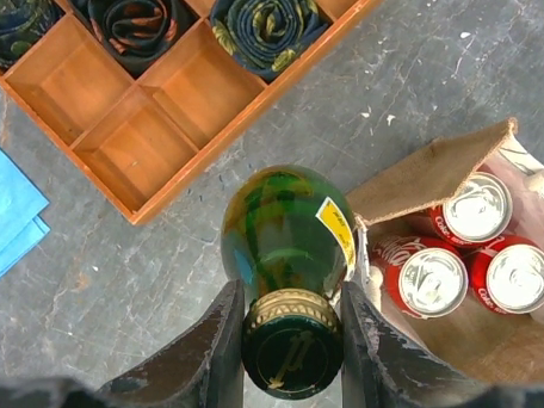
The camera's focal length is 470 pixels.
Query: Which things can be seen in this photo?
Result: There is a green bottle, a divided wooden tray holding rolled patterned cloths, a folded blue sheet or cloth, and an open cardboard box with red drink cans.
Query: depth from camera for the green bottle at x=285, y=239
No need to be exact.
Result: Around 7 inches.
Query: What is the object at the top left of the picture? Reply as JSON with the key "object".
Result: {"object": "wooden tray with compartments"}
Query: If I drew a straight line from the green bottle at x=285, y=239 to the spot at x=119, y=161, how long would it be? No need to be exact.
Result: About 13 inches.
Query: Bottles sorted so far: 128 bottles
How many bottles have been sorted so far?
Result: So far, 128 bottles have been sorted.
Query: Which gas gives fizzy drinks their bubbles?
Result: Carbon dioxide gives fizzy drinks their bubbles.
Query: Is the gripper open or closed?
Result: The gripper is open, with its two fingers apart.
